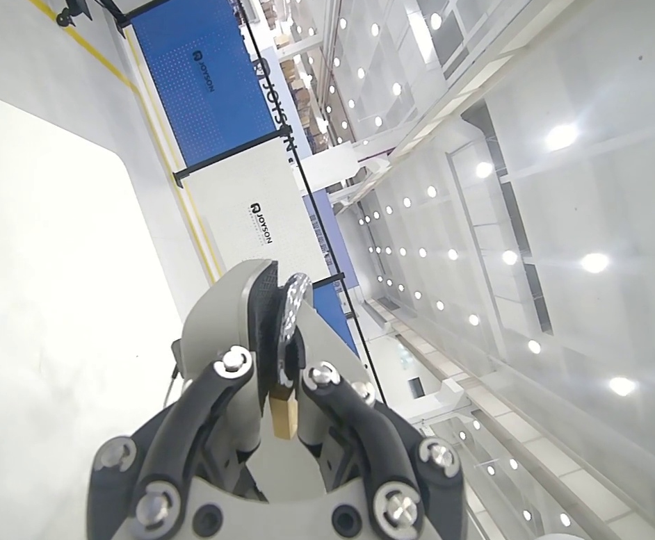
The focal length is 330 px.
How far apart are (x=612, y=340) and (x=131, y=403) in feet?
16.54

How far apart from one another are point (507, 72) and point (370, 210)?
3797 mm

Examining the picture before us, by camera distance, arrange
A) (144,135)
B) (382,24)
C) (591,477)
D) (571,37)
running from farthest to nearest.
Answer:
1. (382,24)
2. (591,477)
3. (571,37)
4. (144,135)

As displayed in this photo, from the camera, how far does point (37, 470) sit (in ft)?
0.75

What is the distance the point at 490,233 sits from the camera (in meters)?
5.28

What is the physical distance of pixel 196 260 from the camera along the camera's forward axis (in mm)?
2919

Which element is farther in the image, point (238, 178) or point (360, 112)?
point (360, 112)

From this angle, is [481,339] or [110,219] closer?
[110,219]

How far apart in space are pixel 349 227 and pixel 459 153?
290.9 cm

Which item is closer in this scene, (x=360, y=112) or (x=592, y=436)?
(x=592, y=436)

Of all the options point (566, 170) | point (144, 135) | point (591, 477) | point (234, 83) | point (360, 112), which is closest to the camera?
point (144, 135)

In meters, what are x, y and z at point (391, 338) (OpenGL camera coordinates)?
(1.420, -1.548, -7.613)

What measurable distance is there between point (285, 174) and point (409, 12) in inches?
144.19

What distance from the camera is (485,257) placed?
5.52 meters

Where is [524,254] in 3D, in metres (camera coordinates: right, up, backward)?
(2.679, 0.211, -4.850)

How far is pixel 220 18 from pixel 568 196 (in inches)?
159.51

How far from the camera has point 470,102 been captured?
4784 mm

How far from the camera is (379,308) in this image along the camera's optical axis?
7728 mm

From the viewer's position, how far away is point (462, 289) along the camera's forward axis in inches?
249.95

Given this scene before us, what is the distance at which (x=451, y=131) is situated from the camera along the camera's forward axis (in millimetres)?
5351

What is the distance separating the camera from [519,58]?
4.00 m

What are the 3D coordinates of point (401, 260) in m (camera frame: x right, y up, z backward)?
(1.656, 0.196, -7.808)

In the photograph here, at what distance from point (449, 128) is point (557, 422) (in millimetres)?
4696
